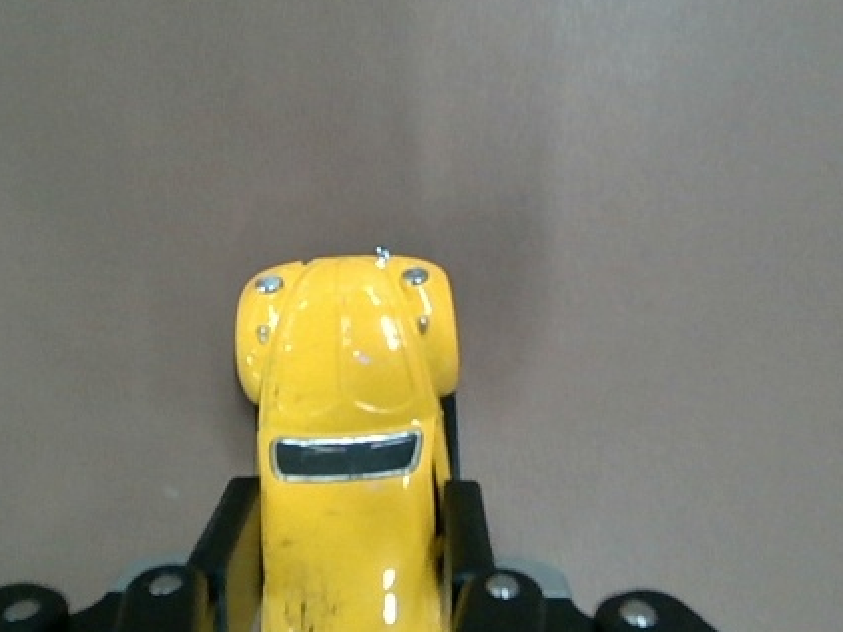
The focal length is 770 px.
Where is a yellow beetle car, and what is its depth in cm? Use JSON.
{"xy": [345, 339], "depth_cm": 14.7}
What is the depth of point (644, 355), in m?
0.17
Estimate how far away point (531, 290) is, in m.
0.17
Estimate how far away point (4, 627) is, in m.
0.10
